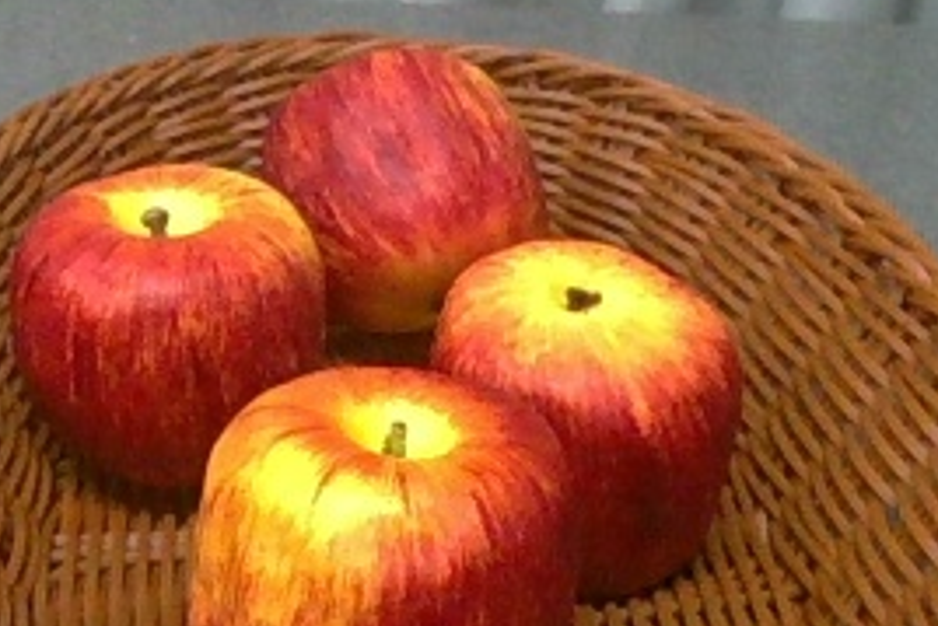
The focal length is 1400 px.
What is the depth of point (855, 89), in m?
0.583
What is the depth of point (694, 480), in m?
0.279
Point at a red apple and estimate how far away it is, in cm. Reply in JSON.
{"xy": [166, 288], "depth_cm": 29.1}
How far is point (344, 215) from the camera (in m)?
0.339
